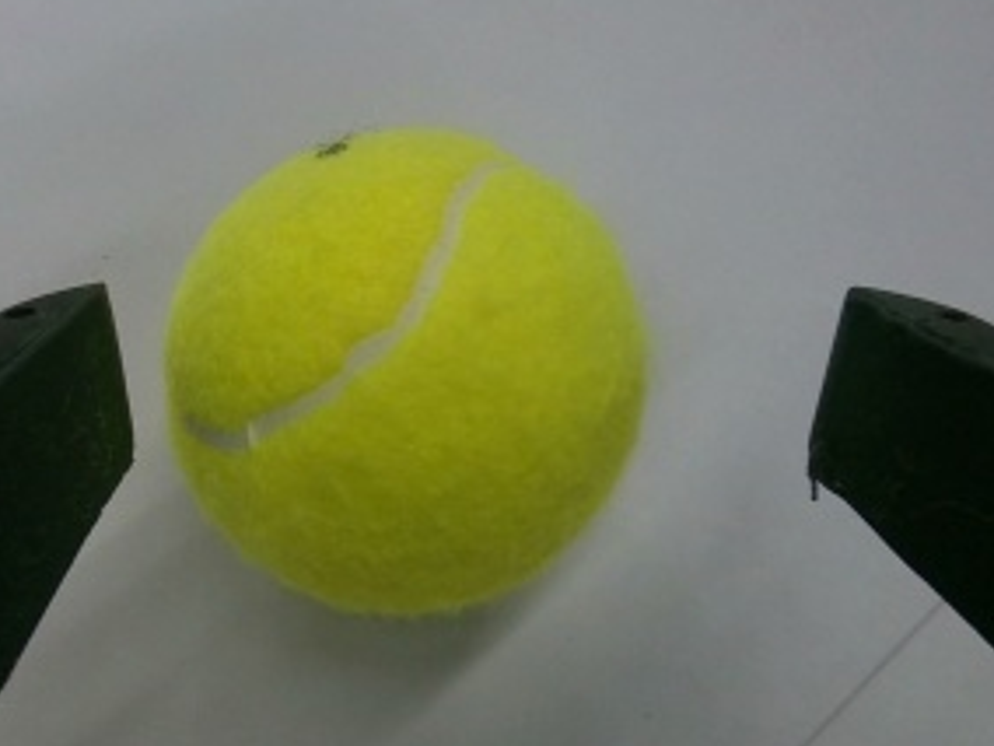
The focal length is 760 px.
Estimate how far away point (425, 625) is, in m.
0.125
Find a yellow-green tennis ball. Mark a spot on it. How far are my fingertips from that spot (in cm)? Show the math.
Where the fingertips would meet: at (456, 352), depth ≈ 10.8 cm
Yellow-green tennis ball: at (404, 341), depth ≈ 7.7 cm
Ahead = object depth − fingertip depth = 7.7 − 10.8 = -3.1 cm
Right of the fingertips ≈ -0.7 cm
Down from the fingertips ≈ 0.0 cm
Total distance = √(ahead² + right² + down²) = √((-3.1)² + (-0.7)² + 0.0²) = 3.2 cm
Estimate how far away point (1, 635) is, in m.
0.070
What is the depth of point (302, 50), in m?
0.157
